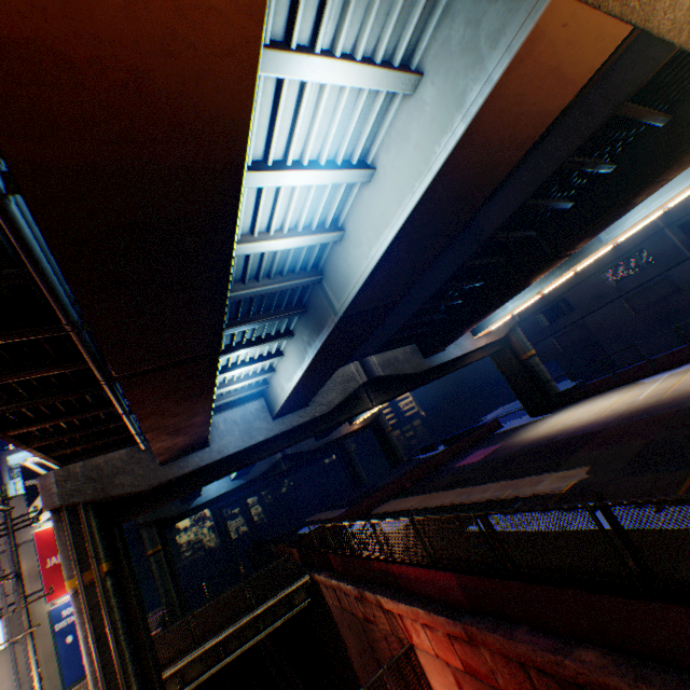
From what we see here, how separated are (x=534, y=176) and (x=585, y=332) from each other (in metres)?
29.3

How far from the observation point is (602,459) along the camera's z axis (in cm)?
1258

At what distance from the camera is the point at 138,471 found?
1508 centimetres

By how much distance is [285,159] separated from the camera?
240 inches

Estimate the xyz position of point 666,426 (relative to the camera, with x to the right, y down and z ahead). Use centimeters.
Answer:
(1171, 296, 1255)

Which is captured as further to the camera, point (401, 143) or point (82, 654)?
point (82, 654)

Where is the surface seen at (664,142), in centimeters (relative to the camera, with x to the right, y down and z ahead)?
(1052, -665, 1135)

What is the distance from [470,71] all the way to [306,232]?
4.30 meters

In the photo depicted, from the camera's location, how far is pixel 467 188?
21.9ft

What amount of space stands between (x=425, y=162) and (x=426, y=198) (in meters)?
0.64

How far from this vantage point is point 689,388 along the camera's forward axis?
1547cm

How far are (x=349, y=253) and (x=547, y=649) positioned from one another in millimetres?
8424

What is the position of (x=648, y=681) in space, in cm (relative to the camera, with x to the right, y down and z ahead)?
(391, 434, 445)

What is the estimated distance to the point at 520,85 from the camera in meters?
4.89

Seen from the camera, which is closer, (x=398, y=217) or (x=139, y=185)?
(x=139, y=185)

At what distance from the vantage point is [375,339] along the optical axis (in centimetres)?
2191

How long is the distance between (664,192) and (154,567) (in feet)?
158

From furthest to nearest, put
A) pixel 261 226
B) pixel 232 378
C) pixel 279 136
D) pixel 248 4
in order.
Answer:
1. pixel 232 378
2. pixel 261 226
3. pixel 279 136
4. pixel 248 4

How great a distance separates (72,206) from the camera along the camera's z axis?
137 inches

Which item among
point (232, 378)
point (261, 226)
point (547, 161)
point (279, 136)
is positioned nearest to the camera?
point (279, 136)

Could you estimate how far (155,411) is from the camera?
9539mm

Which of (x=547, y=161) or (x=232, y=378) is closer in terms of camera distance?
(x=547, y=161)

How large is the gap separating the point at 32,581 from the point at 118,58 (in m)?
30.0
